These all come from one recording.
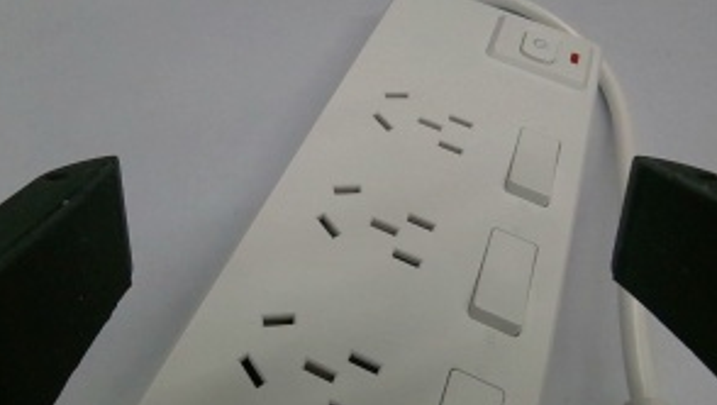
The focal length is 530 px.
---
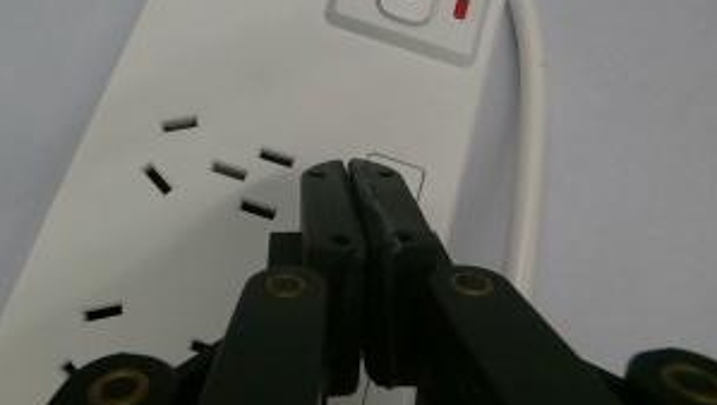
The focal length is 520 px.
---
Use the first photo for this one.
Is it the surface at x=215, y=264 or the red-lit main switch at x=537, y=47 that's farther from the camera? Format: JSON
{"answer": "red-lit main switch at x=537, y=47"}
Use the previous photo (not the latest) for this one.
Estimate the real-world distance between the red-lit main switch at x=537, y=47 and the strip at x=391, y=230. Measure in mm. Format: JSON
{"answer_mm": 103}
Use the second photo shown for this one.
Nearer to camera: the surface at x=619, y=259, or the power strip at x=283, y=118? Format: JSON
{"answer": "power strip at x=283, y=118"}
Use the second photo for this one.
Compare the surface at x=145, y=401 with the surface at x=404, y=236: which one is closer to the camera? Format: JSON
{"answer": "surface at x=145, y=401"}
